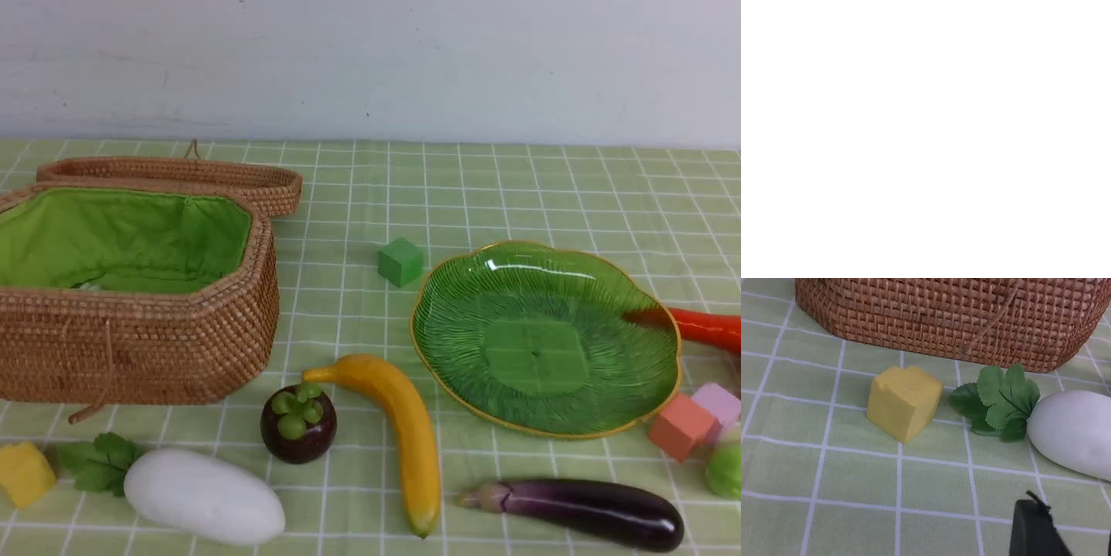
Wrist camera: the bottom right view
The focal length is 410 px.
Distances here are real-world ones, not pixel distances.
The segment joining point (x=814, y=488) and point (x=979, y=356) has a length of 182 millimeters.
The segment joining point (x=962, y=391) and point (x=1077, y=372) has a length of 152 millimeters.
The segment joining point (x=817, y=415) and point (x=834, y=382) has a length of 34 millimeters.
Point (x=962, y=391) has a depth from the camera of 288 millimeters.
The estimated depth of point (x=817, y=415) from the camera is 253 millimeters.
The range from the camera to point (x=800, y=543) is 192 millimeters.
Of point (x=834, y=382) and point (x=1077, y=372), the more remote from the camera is point (x=1077, y=372).
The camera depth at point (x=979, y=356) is 339 millimeters.
